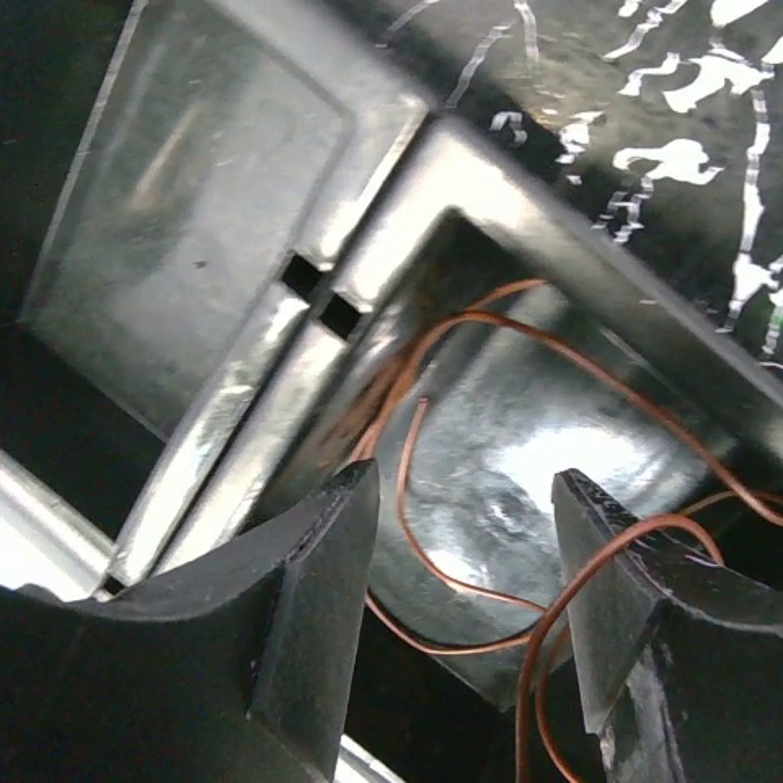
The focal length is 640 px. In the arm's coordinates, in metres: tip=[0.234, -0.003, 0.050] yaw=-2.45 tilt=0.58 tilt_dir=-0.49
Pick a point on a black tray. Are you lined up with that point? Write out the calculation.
Black tray: at (437, 155)
Where the gripper would land: (499, 420)
Offset right in the picture: about 0.006 m, after correcting for the viewing angle (in raw pixels, the point is left of the landing spot)
Offset up in the picture: about 0.070 m
Picture right, in the arm's axes = (cos(yaw), sin(yaw)) = (cos(-2.45), sin(-2.45)) = (-0.770, -0.638)
Picture up, in the arm's axes = (-sin(yaw), cos(yaw)) = (0.638, -0.770)
Move = offset right * picture right + offset up * picture up = 0.006 * (-0.770, -0.638) + 0.070 * (0.638, -0.770) = (0.040, -0.058) m
Goal = tip + move = (0.234, -0.003) + (0.040, -0.058) = (0.274, -0.061) m
Length of the move = sqrt(0.040^2 + (-0.058)^2) = 0.070 m
Lined up (within 0.02 m)? 0.070 >= 0.02, so no
